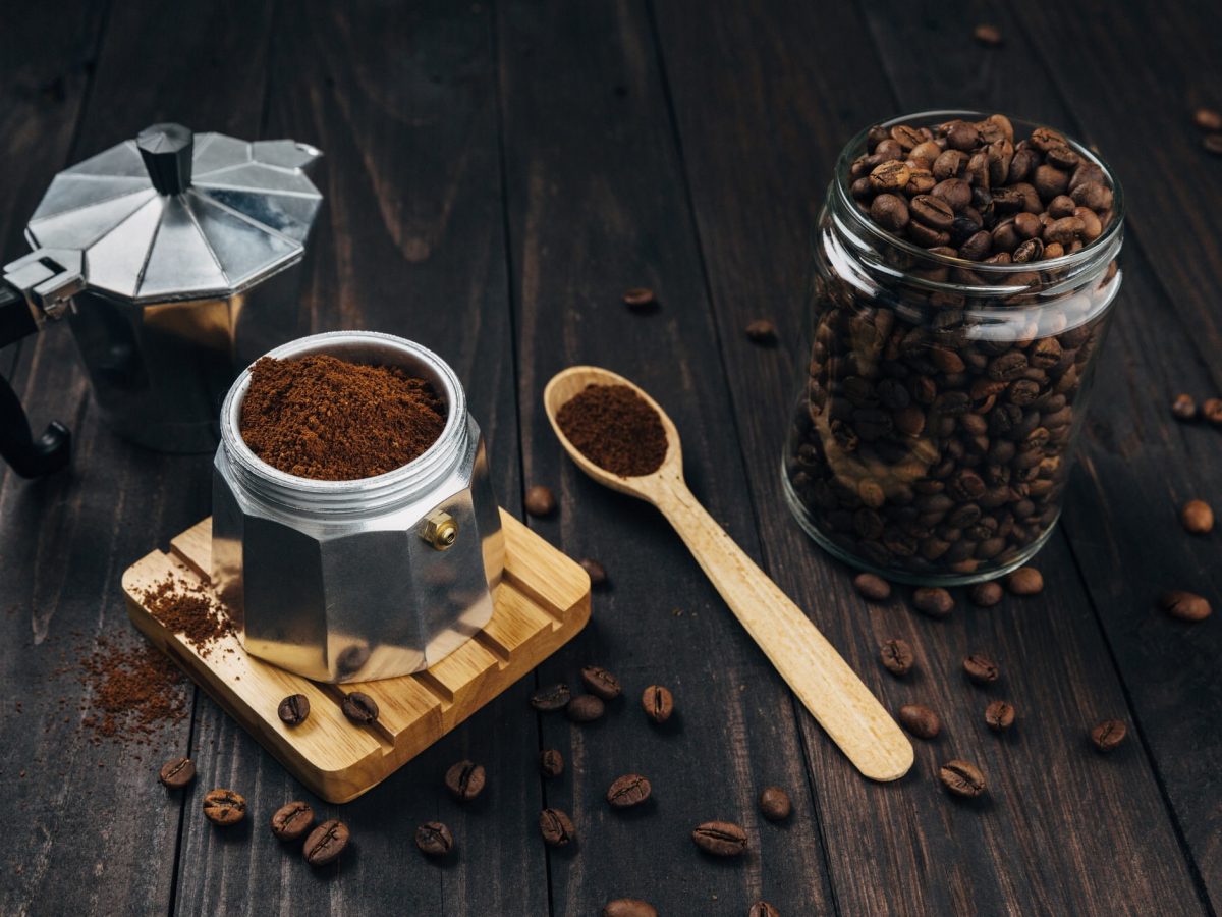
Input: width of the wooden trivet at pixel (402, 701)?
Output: About 9.1 cm.
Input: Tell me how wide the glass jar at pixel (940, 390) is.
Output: About 8.2 cm.
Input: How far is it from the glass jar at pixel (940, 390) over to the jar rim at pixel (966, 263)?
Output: About 4.3 cm.
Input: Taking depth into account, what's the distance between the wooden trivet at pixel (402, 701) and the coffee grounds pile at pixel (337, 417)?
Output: About 8.5 cm.
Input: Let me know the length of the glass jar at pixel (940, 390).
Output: About 13.9 cm.
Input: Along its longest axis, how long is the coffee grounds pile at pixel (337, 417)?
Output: About 5.7 cm.
